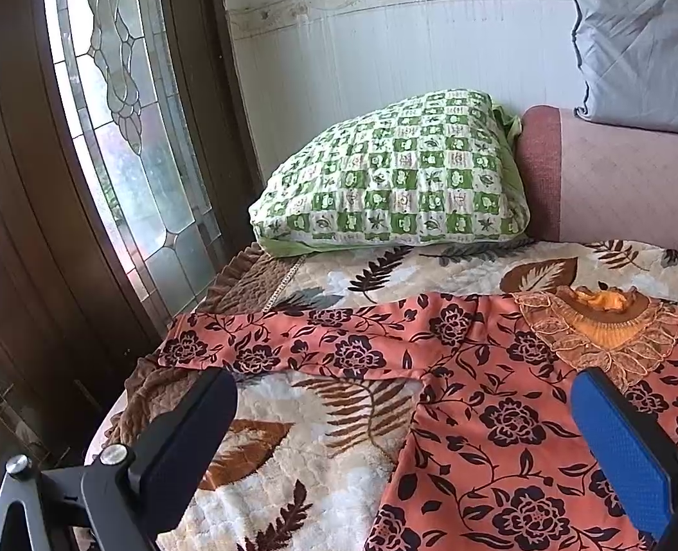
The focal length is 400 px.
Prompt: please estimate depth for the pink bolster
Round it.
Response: 22in

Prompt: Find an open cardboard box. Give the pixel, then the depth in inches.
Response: I don't see any open cardboard box in this image.

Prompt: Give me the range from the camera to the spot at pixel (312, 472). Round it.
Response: 16in

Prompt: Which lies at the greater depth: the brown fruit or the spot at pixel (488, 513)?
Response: I don't see any brown fruit in this image.

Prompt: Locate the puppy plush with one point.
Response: I can't find the puppy plush in this picture.

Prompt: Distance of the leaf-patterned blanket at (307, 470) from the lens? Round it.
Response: 16in

